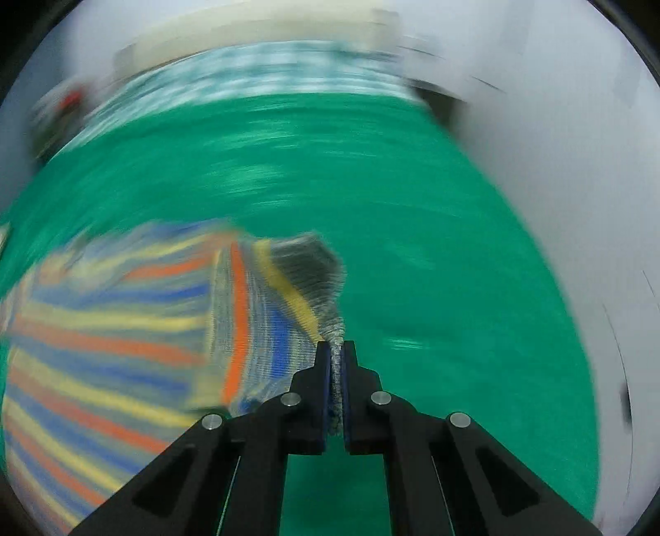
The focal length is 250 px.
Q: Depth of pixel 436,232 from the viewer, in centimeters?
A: 26.7 centimeters
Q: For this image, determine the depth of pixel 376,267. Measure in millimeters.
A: 238 millimeters
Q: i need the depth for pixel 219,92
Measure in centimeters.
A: 72.1 centimeters
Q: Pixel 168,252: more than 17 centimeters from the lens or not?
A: yes
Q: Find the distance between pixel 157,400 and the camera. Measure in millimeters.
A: 148 millimeters
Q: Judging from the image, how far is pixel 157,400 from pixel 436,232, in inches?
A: 12.5 inches
